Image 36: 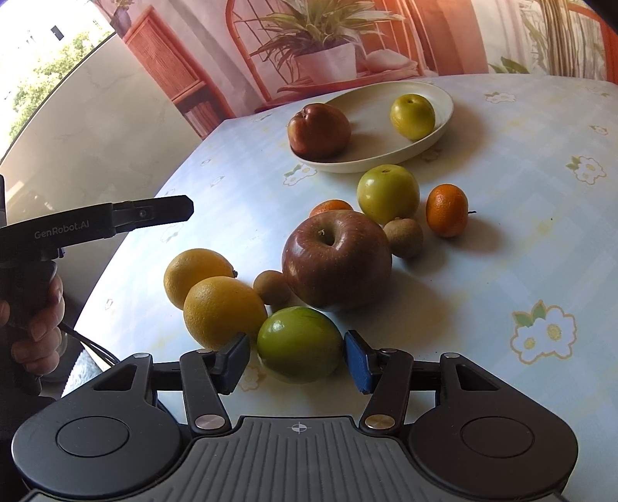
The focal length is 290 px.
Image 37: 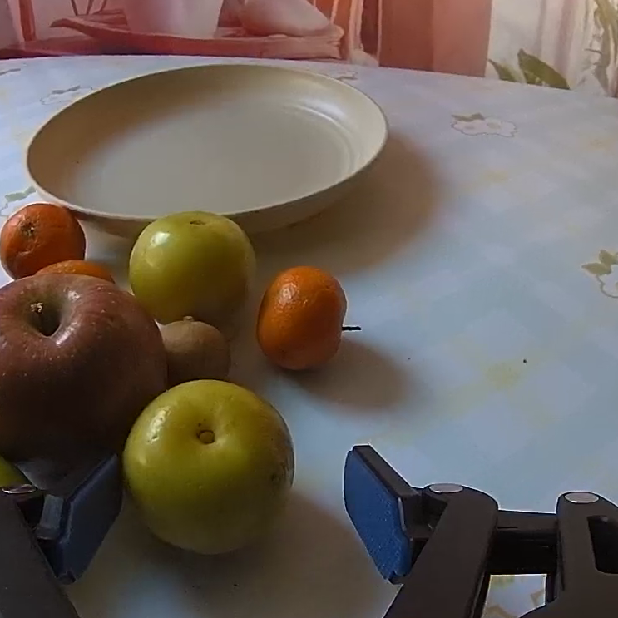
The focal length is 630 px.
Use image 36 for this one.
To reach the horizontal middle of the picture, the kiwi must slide left.
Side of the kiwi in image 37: left.
